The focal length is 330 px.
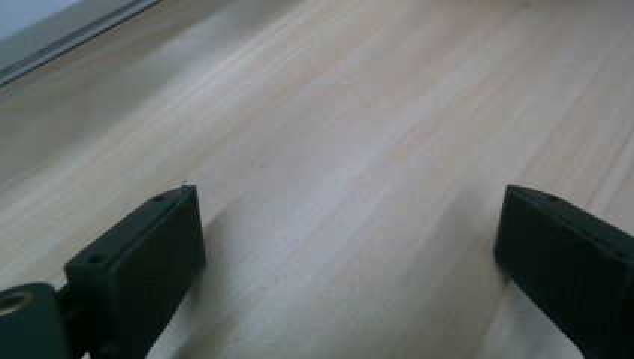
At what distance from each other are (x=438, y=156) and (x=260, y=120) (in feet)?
0.223

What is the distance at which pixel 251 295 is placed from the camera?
0.318ft

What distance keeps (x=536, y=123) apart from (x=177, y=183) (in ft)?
0.452

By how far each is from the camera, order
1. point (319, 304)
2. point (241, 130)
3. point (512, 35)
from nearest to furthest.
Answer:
1. point (319, 304)
2. point (241, 130)
3. point (512, 35)

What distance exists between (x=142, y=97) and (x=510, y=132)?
0.145m

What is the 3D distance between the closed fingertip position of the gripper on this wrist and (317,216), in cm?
1.2

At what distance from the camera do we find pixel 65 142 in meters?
0.117

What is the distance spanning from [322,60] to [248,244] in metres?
0.082

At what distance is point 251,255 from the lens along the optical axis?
102mm

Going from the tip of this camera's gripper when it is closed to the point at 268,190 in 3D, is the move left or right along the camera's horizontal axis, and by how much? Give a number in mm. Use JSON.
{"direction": "left", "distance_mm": 26}

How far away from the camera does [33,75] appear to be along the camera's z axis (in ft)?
0.430

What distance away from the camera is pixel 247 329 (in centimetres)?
9.3

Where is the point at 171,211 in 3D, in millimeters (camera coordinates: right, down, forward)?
(-33, 7, 72)

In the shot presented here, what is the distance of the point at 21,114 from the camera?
0.401 ft

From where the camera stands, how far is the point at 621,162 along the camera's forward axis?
120 mm

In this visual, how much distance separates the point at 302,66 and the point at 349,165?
5.0 cm

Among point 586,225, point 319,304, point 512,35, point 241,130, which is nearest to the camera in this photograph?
point 586,225

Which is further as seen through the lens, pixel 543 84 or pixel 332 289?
pixel 543 84

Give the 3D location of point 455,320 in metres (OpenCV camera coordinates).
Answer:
(0.042, 0.043, 0.098)

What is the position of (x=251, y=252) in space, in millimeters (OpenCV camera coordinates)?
(-21, 23, 103)

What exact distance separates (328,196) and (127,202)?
64mm

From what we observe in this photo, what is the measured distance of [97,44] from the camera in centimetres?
14.0

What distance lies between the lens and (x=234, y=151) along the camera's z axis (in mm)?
117

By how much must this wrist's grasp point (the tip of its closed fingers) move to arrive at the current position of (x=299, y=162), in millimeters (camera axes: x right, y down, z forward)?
(-16, -14, 3)

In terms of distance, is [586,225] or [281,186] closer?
[586,225]

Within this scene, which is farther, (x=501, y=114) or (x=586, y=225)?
(x=501, y=114)

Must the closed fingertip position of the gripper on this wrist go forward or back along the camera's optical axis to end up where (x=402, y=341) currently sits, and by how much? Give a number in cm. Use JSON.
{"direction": "back", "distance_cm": 1.9}
